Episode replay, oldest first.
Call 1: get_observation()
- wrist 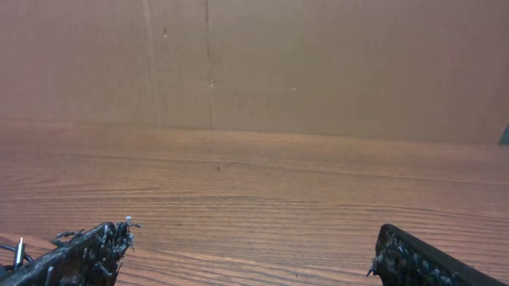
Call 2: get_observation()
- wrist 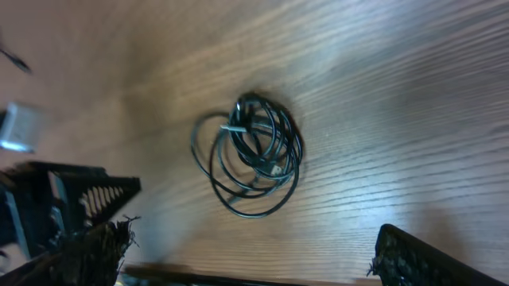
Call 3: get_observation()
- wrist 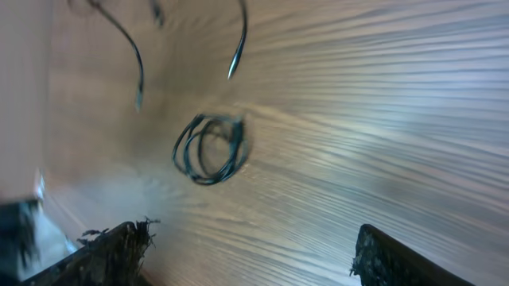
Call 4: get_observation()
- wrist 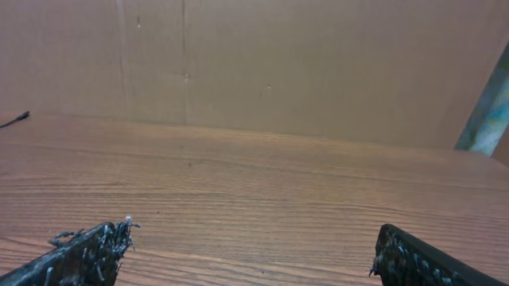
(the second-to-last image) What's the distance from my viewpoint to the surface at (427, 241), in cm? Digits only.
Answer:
24.8
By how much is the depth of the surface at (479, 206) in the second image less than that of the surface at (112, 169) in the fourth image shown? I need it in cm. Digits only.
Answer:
19.8
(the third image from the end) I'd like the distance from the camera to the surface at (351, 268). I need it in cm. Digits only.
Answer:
33.9
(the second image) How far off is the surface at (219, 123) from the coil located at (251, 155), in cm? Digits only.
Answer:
7.0
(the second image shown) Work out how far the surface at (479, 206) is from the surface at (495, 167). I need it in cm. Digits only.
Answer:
4.4
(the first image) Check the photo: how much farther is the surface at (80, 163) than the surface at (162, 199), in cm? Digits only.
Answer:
9.4
